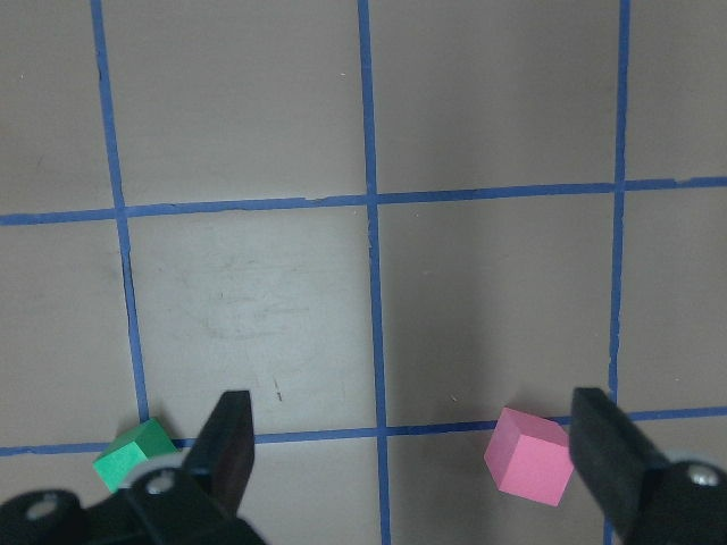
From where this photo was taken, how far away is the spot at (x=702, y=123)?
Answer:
Maybe 50.4 centimeters.
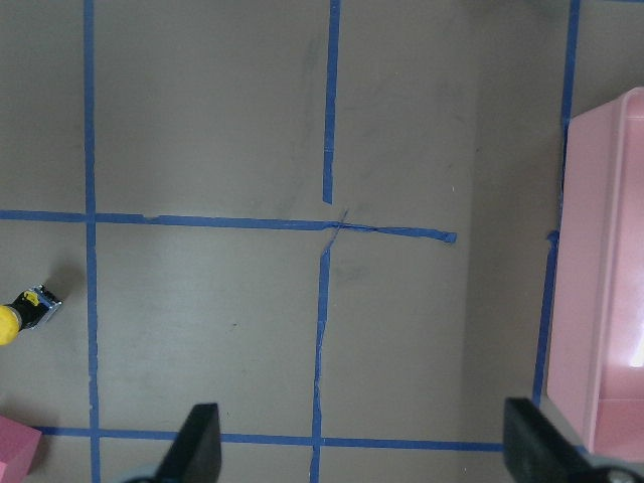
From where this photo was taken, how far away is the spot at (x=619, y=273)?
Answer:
Maybe 48.6 centimeters.
